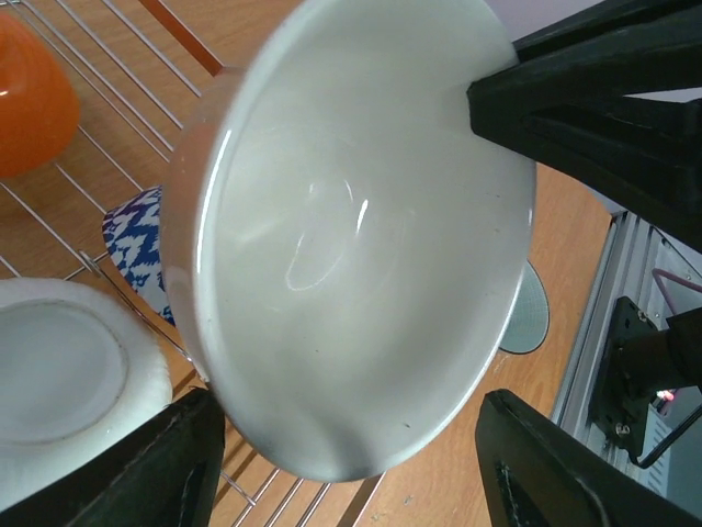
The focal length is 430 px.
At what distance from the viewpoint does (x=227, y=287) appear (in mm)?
118

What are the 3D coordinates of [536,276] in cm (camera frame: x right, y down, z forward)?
(21.9, 1.8, 49.5)

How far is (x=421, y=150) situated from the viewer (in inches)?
5.54

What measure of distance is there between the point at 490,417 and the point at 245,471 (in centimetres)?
23.8

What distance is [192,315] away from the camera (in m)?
0.07

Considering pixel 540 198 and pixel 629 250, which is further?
pixel 629 250

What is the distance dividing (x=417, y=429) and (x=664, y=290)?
0.68 metres

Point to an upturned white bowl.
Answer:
(67, 384)

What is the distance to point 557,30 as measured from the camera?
108mm

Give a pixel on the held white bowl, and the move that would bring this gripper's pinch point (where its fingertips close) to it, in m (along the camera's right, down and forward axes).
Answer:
(351, 242), offset (0.001, -0.040, 0.058)

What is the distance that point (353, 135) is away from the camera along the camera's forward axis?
13.6 cm

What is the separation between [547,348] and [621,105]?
0.39 metres

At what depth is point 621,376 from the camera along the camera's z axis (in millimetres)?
479

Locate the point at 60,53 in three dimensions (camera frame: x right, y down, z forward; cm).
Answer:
(-22.2, -16.0, 32.9)

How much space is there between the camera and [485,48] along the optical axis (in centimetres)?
10.9

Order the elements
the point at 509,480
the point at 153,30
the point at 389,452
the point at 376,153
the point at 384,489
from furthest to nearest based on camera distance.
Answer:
the point at 153,30, the point at 384,489, the point at 376,153, the point at 389,452, the point at 509,480

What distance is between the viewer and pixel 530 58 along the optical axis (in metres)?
0.11

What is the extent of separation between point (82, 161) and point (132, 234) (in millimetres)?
147

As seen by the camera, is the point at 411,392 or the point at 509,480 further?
the point at 411,392
